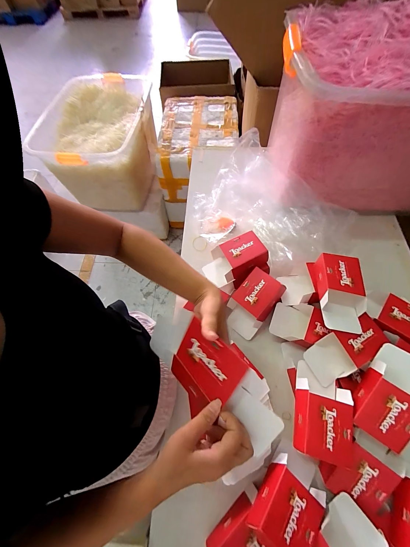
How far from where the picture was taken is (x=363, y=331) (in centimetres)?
46.7

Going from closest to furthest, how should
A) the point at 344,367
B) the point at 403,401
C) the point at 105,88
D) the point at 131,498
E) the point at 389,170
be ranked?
the point at 131,498 → the point at 403,401 → the point at 344,367 → the point at 389,170 → the point at 105,88

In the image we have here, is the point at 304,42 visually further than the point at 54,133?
No

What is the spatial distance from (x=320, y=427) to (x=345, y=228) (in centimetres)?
51.1

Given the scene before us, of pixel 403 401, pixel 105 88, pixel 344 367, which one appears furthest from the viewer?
pixel 105 88

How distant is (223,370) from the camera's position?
0.276 meters

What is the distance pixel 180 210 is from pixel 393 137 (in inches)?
40.23

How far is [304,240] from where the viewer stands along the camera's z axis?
2.110 feet

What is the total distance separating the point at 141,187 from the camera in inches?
49.89

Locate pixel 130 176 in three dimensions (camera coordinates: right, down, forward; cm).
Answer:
(-39.7, -51.6, 118.1)

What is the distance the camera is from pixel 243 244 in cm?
57.1

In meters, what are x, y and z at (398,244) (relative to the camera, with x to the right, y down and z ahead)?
(0.590, -0.088, 0.679)

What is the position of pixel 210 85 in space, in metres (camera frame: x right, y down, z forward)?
(0.030, -1.064, 1.264)

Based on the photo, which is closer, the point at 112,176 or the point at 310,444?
the point at 310,444

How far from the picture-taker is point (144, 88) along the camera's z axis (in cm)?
114.9

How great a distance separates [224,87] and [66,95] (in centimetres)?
85.9

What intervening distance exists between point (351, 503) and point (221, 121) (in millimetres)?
1451

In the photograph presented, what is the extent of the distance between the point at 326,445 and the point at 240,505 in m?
0.200

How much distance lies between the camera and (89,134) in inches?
42.37

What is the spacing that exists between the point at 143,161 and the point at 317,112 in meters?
0.957

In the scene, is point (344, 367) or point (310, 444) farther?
point (344, 367)

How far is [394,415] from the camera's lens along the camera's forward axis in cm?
39.1

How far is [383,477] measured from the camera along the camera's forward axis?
387 mm
